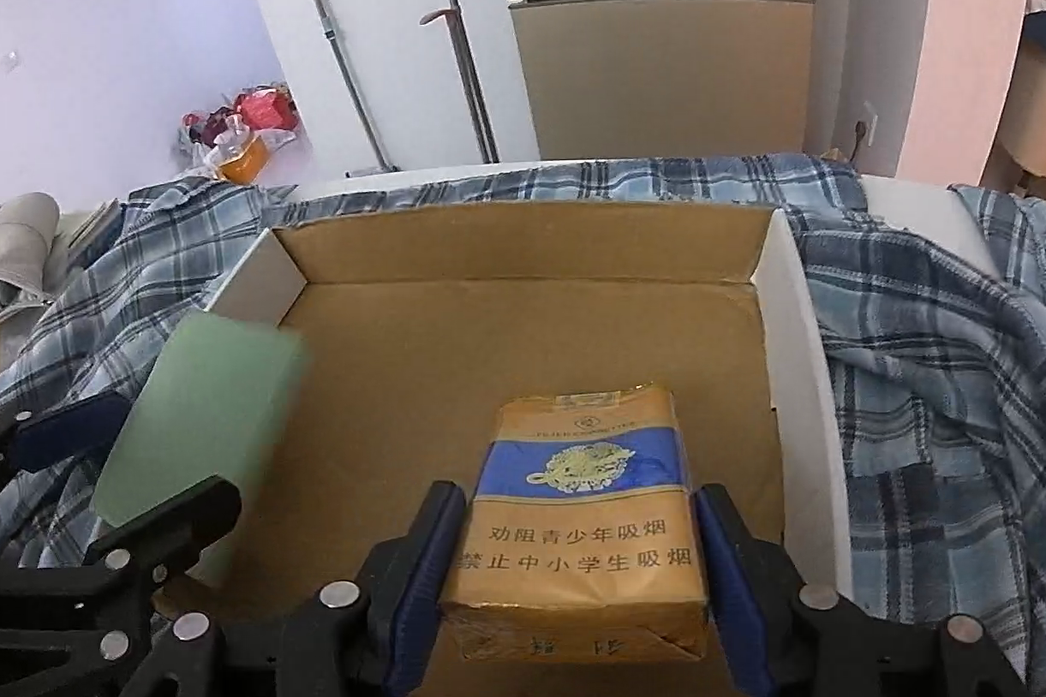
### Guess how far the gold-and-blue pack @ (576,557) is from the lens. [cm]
Around 9.7 cm.

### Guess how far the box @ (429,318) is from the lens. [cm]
Around 22.9 cm.

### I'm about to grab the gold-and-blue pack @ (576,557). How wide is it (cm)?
Around 4.7 cm.

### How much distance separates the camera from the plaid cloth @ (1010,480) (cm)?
Around 13.6 cm.

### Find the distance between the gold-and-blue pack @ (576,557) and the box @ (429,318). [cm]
Around 15.7 cm.

